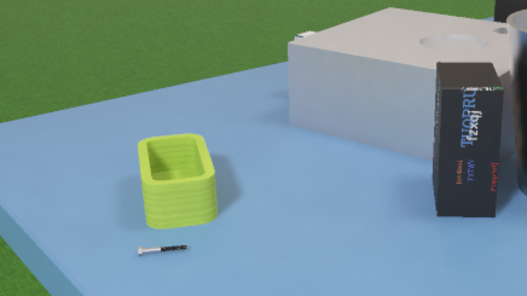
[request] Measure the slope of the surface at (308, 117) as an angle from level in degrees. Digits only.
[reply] 90
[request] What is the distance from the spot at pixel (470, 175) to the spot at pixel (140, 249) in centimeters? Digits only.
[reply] 18
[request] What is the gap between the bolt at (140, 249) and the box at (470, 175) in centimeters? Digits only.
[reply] 14
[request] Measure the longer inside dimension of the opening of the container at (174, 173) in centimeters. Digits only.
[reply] 6
